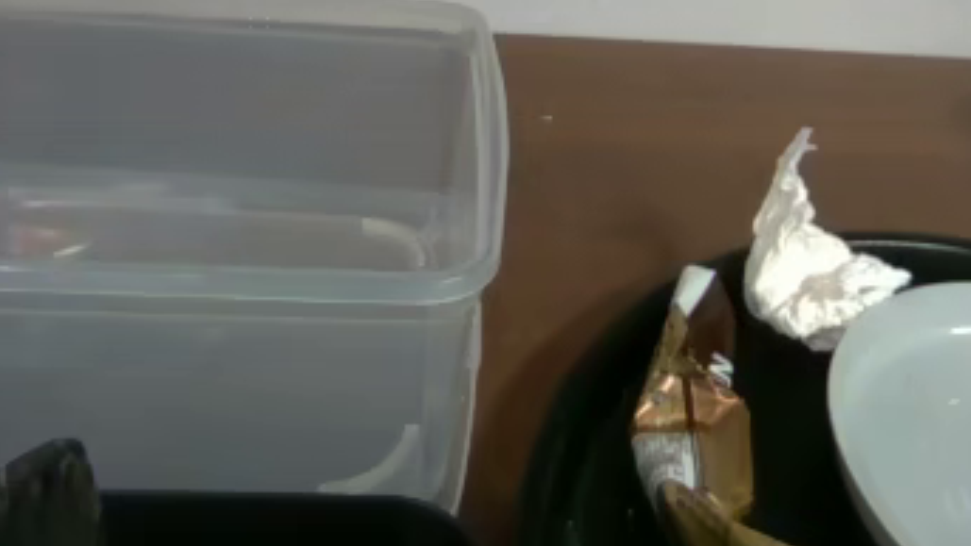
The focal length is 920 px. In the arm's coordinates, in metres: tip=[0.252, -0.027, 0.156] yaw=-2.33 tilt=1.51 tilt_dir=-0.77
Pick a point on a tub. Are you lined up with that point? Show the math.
Tub: pixel (72, 227)
Spot straight below the gripper: below the image
Gap right in the image ≈ -0.188 m
Gap up in the image ≈ 0.258 m
Image right, in the arm's axes = (cos(yaw), sin(yaw)) = (cos(-2.33), sin(-2.33)) = (-0.688, -0.725)
Image up, in the arm's axes = (-sin(yaw), cos(yaw)) = (0.725, -0.688)
Move = gap right × image right + gap up × image up = -0.188 × (-0.688, -0.725) + 0.258 × (0.725, -0.688) = (0.316, -0.041) m
Target = tip + move = (0.252, -0.027) + (0.316, -0.041) = (0.568, -0.068) m
Length of the move = √(0.316² + (-0.041)²) = 0.319 m
Lined up (within 0.02 m)? 0.319 ≥ 0.02, so no
